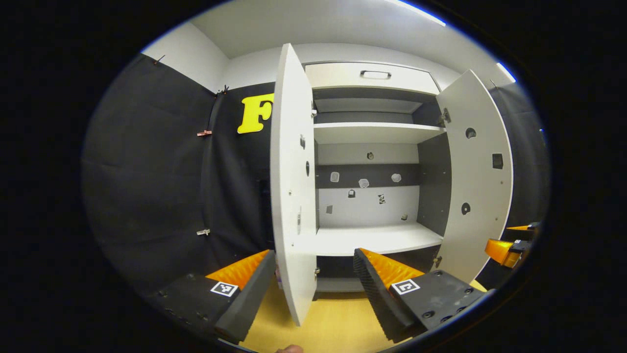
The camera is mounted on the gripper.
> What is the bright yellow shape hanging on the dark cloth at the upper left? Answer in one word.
Letter
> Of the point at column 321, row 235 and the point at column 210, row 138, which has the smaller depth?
The point at column 321, row 235.
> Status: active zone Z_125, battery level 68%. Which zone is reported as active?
The active zone is Z_125.
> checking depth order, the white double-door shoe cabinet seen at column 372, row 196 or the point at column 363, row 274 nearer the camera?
The point at column 363, row 274.
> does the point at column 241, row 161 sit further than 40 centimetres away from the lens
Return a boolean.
True
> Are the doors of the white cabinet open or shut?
The cabinet's doors are open.
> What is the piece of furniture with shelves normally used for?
It is normally used for storing things.
